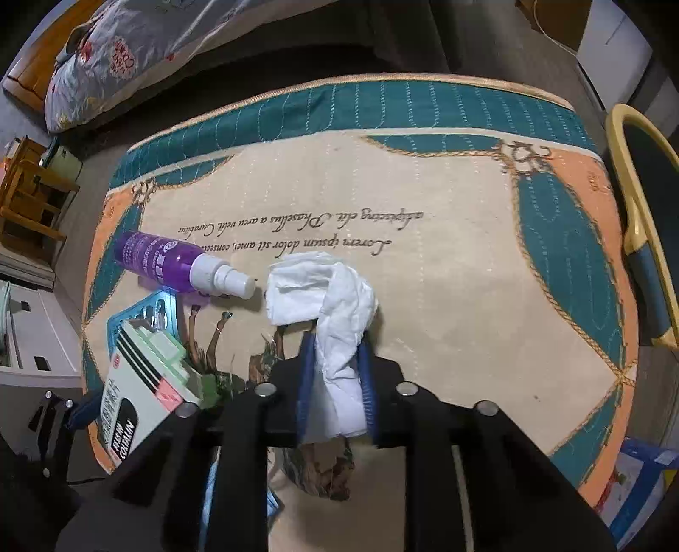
Taking the purple spray bottle at pixel (170,266) as the closer one, how much farther is pixel (304,100)? (Unit: cm) Digits only.
Answer: 3.1
Estimate depth: the crumpled white tissue at pixel (335,306). (Unit: cm) Digits only.
Answer: 11.4
Are the camera and the patterned cushion at pixel (467,297) separated by more than 5.6 centimeters? Yes or no?
Answer: yes
